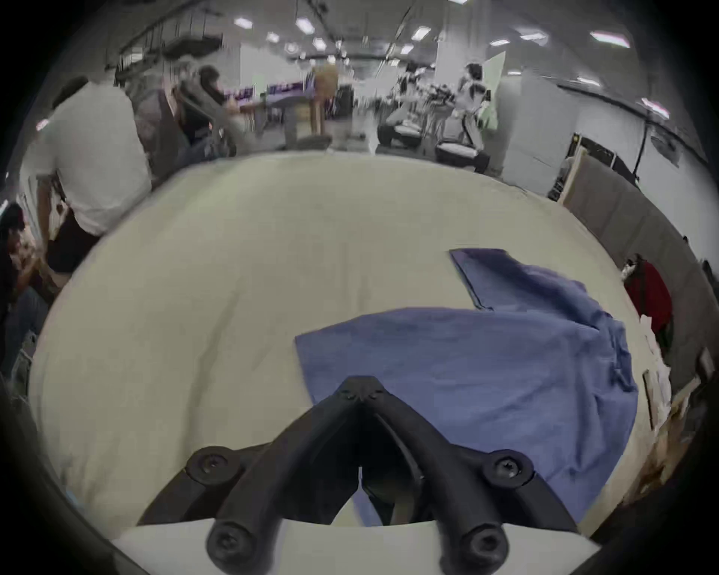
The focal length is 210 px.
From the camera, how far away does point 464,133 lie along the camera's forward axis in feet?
7.281

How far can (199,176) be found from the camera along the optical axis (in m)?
0.609

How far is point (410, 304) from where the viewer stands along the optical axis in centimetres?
25.4

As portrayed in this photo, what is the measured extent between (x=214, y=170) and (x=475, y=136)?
9.431 ft

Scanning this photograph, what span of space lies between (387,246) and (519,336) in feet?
0.757

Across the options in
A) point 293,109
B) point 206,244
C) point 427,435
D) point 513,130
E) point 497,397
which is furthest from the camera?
point 513,130

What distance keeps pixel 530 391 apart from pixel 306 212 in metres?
0.443

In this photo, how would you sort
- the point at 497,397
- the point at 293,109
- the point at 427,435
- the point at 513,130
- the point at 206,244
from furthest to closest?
the point at 513,130
the point at 293,109
the point at 206,244
the point at 497,397
the point at 427,435

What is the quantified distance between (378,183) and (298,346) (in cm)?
45.7

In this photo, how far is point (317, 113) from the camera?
1.206 meters

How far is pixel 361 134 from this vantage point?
329.9 cm

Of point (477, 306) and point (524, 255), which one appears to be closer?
point (477, 306)

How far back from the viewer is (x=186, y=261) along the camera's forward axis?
0.287m

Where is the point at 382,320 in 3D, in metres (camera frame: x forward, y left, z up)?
(0.232, -0.025, -0.036)

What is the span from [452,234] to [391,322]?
0.788ft

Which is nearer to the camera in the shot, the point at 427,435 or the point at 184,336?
the point at 427,435

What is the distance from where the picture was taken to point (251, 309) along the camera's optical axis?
233 millimetres

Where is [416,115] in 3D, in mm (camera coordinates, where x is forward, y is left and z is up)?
(2649, -927, 2805)

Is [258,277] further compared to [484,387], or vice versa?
[258,277]

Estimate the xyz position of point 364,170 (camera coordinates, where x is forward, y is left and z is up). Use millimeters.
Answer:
(577, -15, 352)

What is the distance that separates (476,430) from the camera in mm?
140

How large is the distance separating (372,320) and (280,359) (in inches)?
4.17

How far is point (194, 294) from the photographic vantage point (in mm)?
242
